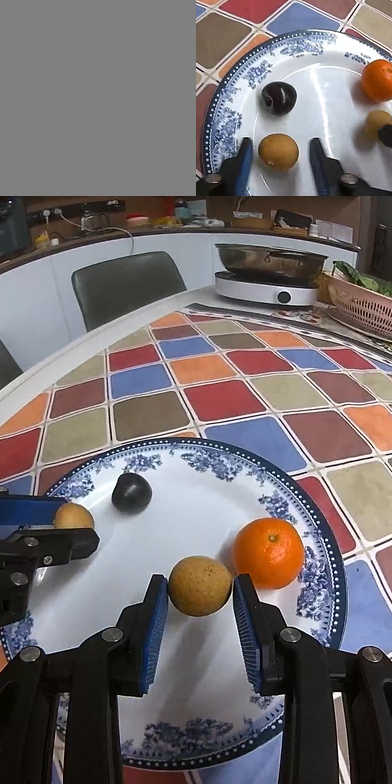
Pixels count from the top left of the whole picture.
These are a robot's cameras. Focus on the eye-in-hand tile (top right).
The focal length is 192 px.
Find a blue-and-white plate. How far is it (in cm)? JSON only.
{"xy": [220, 128], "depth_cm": 13.7}
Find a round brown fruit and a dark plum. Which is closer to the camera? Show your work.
Round brown fruit: at (278, 151), depth ≈ 10.7 cm
Dark plum: at (278, 97), depth ≈ 14.2 cm
Comparison: 10.7 < 14.2
Answer: round brown fruit
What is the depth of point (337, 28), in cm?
21.6
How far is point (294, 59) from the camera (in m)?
0.176
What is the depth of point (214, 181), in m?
0.076
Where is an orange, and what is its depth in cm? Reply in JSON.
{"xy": [381, 80], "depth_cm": 14.8}
